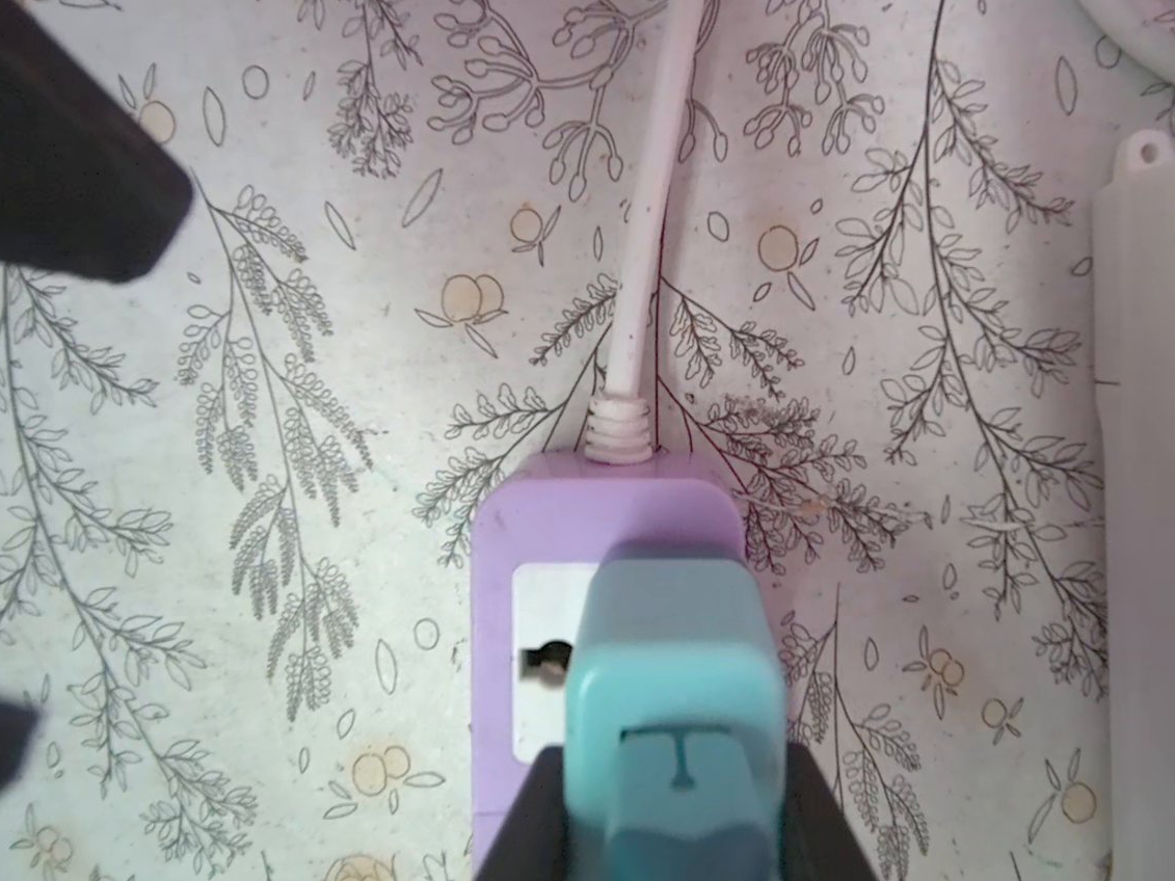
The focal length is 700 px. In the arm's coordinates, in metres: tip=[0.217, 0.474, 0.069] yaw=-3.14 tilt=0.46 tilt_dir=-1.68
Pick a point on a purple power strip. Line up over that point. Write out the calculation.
Purple power strip: at (572, 509)
Going straight down, the gripper lands at: (679, 795)
Gap right in the picture ~ -0.017 m
Gap up in the picture ~ 0.032 m
Picture right, in the arm's axes = (cos(yaw), sin(yaw)) = (cos(-3.14), sin(-3.14)) = (-1.000, -0.002)
Picture up, in the arm's axes = (-sin(yaw), cos(yaw)) = (0.002, -1.000)
Move = gap right * picture right + gap up * picture up = -0.017 * (-1.000, -0.002) + 0.032 * (0.002, -1.000) = (0.017, -0.032) m
Goal = tip + move = (0.217, 0.474) + (0.017, -0.032) = (0.234, 0.442) m
Length of the move = sqrt(0.017**2 + (-0.032)**2) = 0.036 m
Lined up already (within 0.02 m)? 0.036 >= 0.02, so no
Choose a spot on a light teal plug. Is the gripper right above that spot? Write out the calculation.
Light teal plug: at (676, 678)
Going straight down, the gripper lands at: (679, 795)
Gap right in the picture ~ -0.001 m
Gap up in the picture ~ 0.021 m
Picture right, in the arm's axes = (cos(yaw), sin(yaw)) = (cos(-3.14), sin(-3.14)) = (-1.000, -0.002)
Picture up, in the arm's axes = (-sin(yaw), cos(yaw)) = (0.002, -1.000)
Move = gap right * picture right + gap up * picture up = -0.001 * (-1.000, -0.002) + 0.021 * (0.002, -1.000) = (0.001, -0.021) m
Goal = tip + move = (0.217, 0.474) + (0.001, -0.021) = (0.218, 0.453) m
Length of the move = sqrt(0.001**2 + (-0.021)**2) = 0.021 m
Lined up (within 0.02 m)? 0.021 >= 0.02, so no
